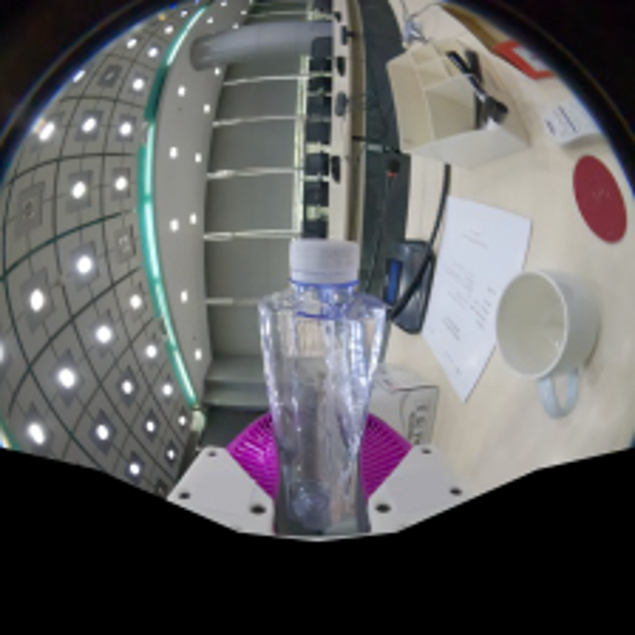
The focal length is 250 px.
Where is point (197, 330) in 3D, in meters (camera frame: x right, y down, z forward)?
(-2.451, 0.283, 4.553)

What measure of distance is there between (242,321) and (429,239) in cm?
522.1

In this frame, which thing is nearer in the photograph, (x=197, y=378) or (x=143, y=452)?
(x=143, y=452)

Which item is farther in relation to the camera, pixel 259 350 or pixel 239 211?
pixel 259 350

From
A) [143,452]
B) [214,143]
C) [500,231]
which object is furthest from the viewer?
[214,143]

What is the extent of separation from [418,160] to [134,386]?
3317mm

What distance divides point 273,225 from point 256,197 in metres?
0.724

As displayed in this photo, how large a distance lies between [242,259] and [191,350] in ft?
6.969

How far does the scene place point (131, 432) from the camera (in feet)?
6.634

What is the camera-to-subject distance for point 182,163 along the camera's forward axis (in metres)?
3.137

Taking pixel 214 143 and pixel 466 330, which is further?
pixel 214 143

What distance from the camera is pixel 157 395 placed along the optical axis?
2.832 m

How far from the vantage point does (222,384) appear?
15.321ft

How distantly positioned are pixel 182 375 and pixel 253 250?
9.303 feet

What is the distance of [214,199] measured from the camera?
178.15 inches

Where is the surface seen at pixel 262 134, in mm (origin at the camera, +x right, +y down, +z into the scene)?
(-1215, -3880, 4122)

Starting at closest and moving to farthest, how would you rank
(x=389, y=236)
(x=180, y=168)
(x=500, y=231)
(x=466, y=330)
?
(x=500, y=231)
(x=466, y=330)
(x=389, y=236)
(x=180, y=168)

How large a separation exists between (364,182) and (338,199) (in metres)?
0.290

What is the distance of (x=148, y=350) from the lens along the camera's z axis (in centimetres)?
271.9

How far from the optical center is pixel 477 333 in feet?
1.042

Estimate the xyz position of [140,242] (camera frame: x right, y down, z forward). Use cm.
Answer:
(-226.5, -93.5, 241.7)

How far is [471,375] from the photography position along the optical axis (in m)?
0.324

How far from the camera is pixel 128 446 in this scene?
1882 millimetres
